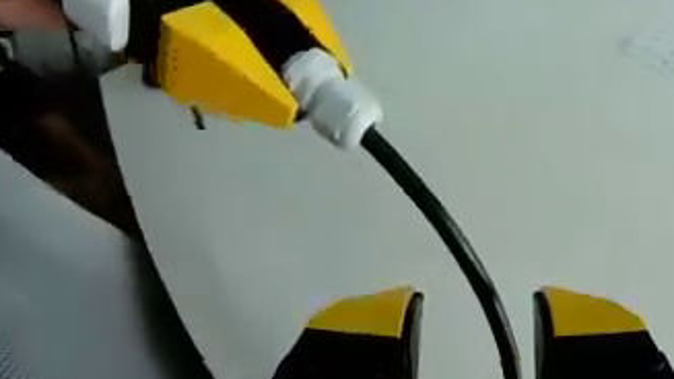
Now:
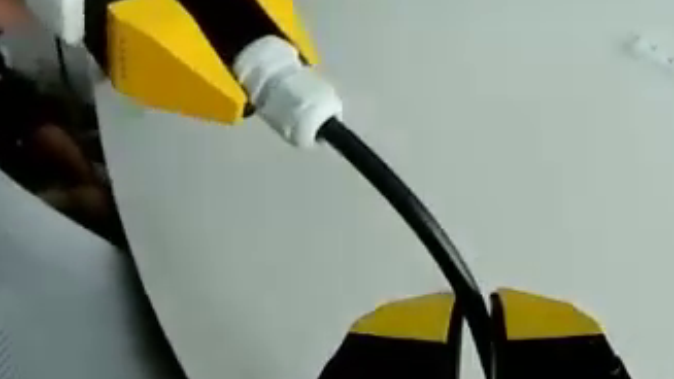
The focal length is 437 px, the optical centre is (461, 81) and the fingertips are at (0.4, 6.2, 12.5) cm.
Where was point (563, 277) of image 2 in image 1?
[573, 268]
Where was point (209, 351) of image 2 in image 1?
[226, 335]
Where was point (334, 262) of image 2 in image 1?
[350, 251]
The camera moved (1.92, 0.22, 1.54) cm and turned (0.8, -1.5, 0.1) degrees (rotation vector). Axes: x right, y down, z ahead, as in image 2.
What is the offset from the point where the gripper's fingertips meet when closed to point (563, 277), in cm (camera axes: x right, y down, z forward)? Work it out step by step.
In image 1: (573, 268)
Lens distortion: large, but it has little effect on this depth
Without the rotation = (573, 268) rotated by (-0.8, 1.5, -0.1) degrees = (586, 276)
Parallax in x = 586 − 563 = 23 px
Pixels from centre = 586 − 461 = 125 px
Depth = (focal length × move right − pixels from centre × move ahead) ÷ parallax = (437 × 1.92 − 125 × 1.54) ÷ 23 = (839.04 − 192.5) ÷ 23 = 646.54 ÷ 23 = 28.1 cm
Right of the camera ≈ 7.2 cm
Down from the camera ≈ 13.8 cm
From the fingertips = (right, down, depth) − fingertips = (7.2, 13.8, 28.1) − (0.4, 6.2, 12.5) = (6.8, 7.6, 15.6) cm
Between the fingers? no
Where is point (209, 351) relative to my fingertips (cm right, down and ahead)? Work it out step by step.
In image 1: (226, 335)
Lens distortion: too large to triangulate
Depth by eye ≈ 21.5 cm
Right of the camera ≈ -16.9 cm
Down from the camera ≈ 18.1 cm
From the fingertips = (right, down, depth) − fingertips = (-16.9, 18.1, 21.5) − (0.4, 6.2, 12.5) = (-17.3, 11.9, 9.0) cm
Between the fingers? no
